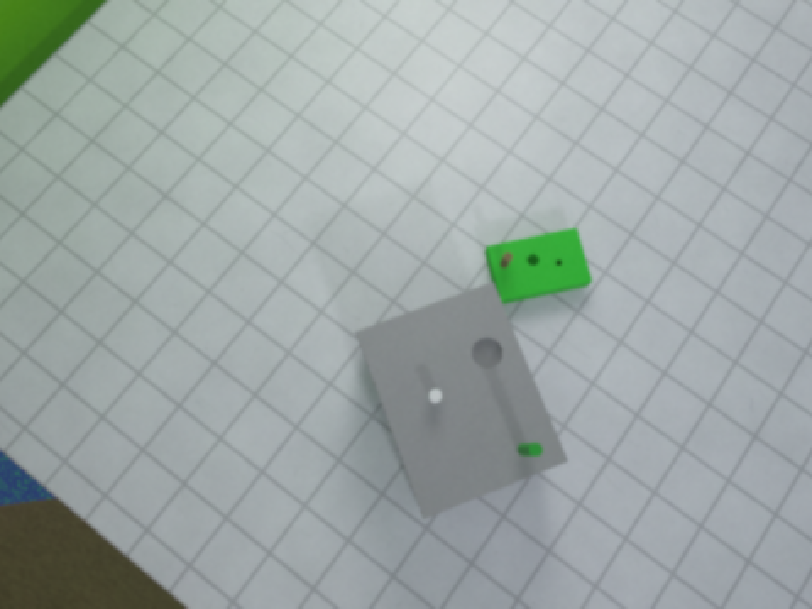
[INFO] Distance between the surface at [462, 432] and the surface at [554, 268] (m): 0.17 metres
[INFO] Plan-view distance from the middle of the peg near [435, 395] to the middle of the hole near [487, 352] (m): 0.05 metres
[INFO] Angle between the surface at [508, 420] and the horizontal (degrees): 0°
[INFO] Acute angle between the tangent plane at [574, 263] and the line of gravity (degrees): 90°
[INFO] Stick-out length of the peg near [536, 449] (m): 0.04 metres
